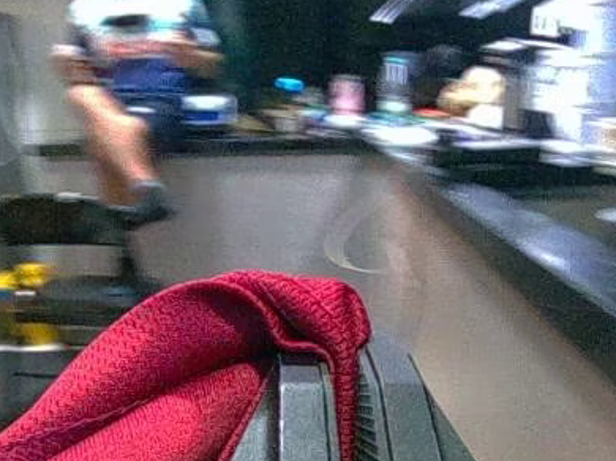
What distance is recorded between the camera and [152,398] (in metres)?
0.094

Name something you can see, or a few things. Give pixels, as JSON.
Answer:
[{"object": "person", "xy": [135, 63]}]

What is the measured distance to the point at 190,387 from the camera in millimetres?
96

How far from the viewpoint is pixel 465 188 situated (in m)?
1.029

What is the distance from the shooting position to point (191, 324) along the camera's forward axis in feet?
0.319

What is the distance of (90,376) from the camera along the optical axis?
0.302 ft

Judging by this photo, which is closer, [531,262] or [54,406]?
[54,406]

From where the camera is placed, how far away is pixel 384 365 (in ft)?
0.291

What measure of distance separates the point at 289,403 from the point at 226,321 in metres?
0.023

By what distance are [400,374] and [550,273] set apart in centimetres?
56.4

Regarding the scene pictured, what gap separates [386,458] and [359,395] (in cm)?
1.3

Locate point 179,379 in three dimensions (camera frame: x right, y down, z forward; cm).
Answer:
(-2.0, 2.3, 9.6)

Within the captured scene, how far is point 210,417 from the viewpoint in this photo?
0.091 m

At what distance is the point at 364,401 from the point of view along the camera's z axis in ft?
0.274

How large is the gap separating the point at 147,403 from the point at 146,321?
0.041 ft

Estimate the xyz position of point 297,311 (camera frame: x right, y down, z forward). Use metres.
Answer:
(-0.002, 0.012, 0.095)
